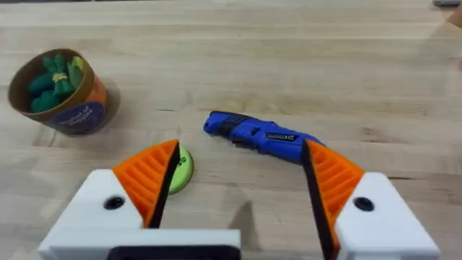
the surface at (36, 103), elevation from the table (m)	0.080
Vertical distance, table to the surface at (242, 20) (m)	0.000
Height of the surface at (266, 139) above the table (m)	0.056
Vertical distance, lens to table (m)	0.454
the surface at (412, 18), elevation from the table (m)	0.000
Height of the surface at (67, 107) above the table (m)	0.097
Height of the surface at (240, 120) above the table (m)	0.050
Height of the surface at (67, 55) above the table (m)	0.091
